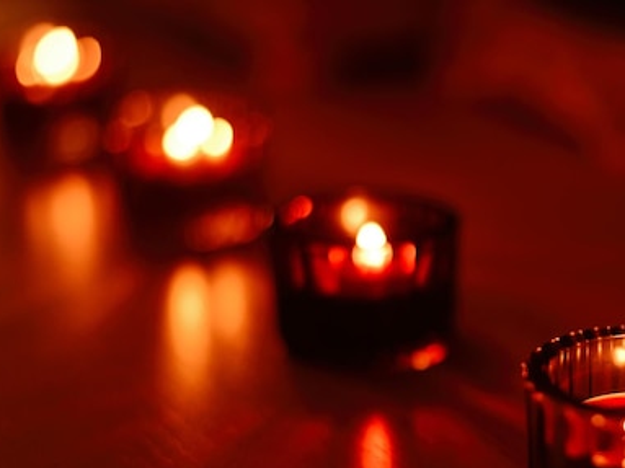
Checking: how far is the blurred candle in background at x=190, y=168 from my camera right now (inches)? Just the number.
27.2

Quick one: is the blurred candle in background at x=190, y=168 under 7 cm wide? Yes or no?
yes

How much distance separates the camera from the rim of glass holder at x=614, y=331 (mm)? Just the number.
503

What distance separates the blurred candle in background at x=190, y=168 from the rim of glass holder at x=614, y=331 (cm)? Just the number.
23.3

